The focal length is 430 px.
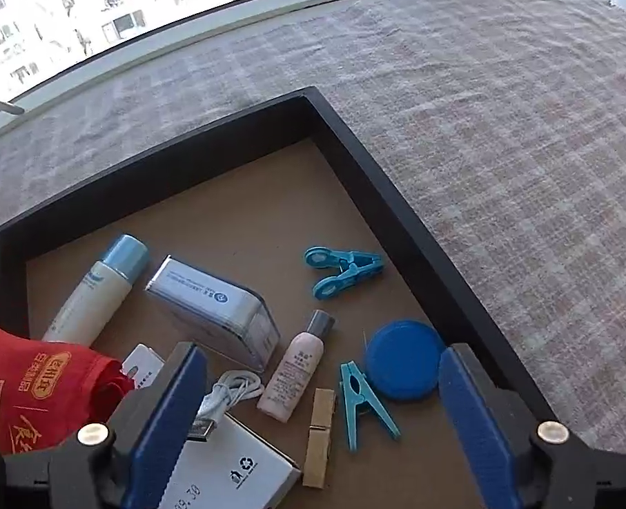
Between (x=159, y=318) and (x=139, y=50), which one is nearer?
(x=159, y=318)

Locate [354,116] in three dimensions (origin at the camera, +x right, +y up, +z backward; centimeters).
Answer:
(3.8, 12.9, -38.2)

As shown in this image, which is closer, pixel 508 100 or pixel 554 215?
pixel 554 215

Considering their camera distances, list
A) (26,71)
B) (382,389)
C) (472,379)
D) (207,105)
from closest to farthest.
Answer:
(472,379) < (382,389) < (207,105) < (26,71)

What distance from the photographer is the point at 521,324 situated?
0.256m

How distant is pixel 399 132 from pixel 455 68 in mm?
128

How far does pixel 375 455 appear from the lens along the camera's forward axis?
0.734 ft

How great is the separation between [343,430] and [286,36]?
1.485 ft

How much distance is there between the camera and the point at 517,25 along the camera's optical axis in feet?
1.510

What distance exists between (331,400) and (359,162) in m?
0.156

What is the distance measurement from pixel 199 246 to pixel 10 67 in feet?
1.405

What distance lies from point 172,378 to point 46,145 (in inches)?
18.42

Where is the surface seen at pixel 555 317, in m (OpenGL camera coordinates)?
(0.165, -0.044, -0.254)

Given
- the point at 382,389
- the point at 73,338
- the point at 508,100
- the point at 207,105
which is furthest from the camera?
the point at 207,105

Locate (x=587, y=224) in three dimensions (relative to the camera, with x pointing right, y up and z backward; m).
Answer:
(0.220, 0.022, -0.289)

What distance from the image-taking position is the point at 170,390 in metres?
0.091

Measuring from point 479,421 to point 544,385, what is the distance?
0.189 m

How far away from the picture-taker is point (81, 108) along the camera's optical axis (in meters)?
0.459

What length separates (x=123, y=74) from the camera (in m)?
0.486

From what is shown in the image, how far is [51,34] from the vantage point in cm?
43.1

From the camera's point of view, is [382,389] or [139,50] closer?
[382,389]

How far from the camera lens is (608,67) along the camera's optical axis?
401 millimetres

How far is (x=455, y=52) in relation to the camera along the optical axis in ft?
1.403
